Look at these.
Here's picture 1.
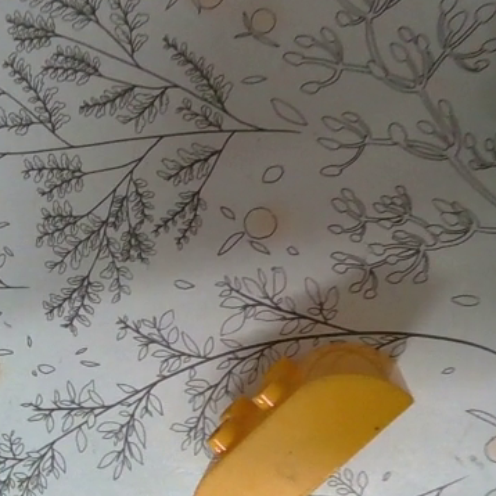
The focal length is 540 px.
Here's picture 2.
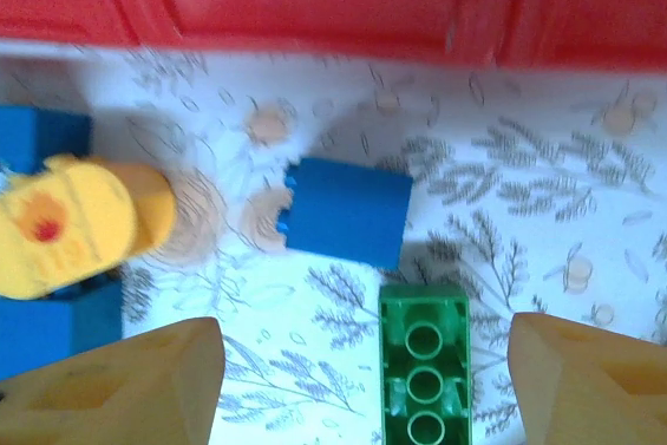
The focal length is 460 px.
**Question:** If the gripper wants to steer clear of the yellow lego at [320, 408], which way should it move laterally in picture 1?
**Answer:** left

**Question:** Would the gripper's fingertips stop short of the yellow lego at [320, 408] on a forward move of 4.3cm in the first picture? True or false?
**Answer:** False

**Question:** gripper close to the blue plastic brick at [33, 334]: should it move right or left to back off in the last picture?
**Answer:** right

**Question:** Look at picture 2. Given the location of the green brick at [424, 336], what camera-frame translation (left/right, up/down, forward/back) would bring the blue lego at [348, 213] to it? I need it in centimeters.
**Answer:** right by 2.7, down by 4.6, forward by 1.0

